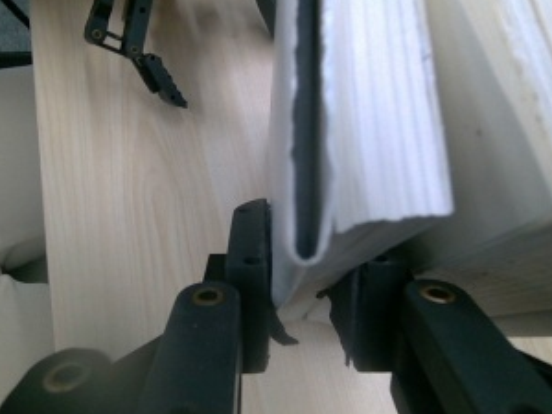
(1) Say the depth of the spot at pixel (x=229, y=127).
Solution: 279 mm
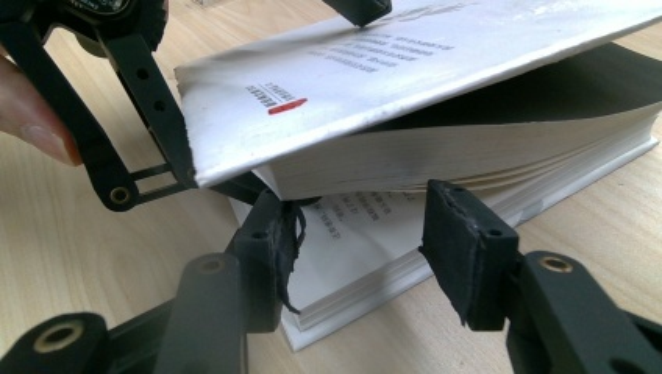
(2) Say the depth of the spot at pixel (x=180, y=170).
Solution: 114 mm
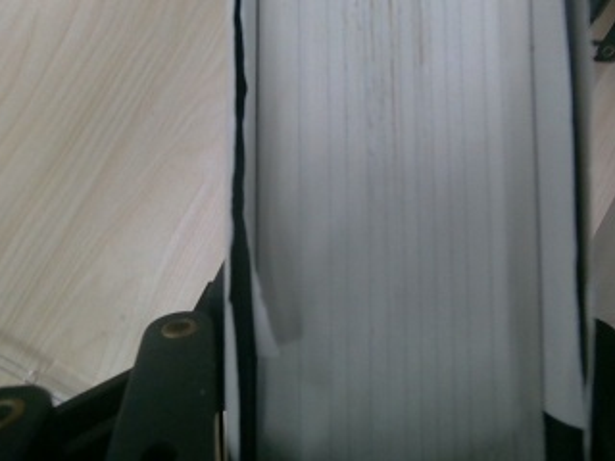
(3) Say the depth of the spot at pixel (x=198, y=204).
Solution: 259 mm
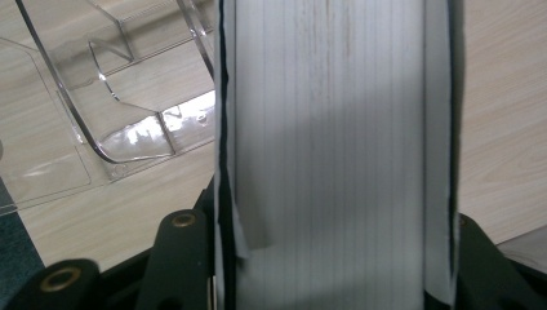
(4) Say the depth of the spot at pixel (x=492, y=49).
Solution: 282 mm
